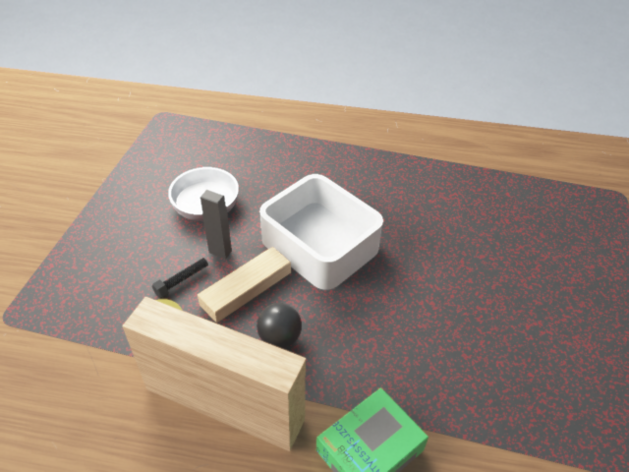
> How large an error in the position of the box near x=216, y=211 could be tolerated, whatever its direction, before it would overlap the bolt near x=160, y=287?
14 mm
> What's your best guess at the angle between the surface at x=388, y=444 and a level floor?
0 degrees
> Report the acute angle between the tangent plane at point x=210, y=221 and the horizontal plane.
90 degrees
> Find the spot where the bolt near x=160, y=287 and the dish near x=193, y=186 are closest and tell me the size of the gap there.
52 mm
